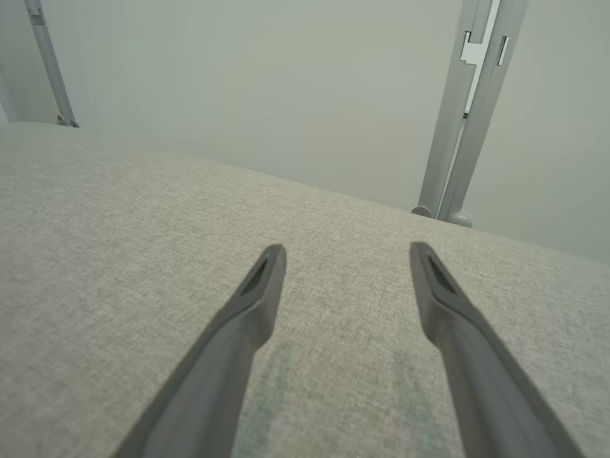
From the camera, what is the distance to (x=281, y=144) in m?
0.62

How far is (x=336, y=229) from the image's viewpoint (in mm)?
215

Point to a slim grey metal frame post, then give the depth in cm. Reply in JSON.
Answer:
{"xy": [474, 116], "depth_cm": 43.8}

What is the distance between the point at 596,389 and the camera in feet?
0.37

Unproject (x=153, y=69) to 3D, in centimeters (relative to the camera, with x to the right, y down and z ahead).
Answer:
(-32.3, -34.2, 69.8)

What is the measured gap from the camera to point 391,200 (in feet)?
1.82

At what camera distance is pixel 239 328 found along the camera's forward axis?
0.256 ft

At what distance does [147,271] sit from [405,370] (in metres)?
0.13

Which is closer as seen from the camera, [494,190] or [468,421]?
[468,421]

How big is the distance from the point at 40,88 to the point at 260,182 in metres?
0.93

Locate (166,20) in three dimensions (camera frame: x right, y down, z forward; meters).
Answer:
(-0.268, -0.404, 0.623)

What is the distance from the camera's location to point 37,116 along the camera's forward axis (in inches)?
34.78

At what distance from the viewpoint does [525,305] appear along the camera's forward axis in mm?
156

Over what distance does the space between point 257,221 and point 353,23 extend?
40.0 centimetres

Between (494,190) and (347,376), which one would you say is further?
(494,190)

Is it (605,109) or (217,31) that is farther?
(217,31)

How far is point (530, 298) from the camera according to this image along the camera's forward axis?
162 millimetres

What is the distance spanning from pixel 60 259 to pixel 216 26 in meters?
0.55
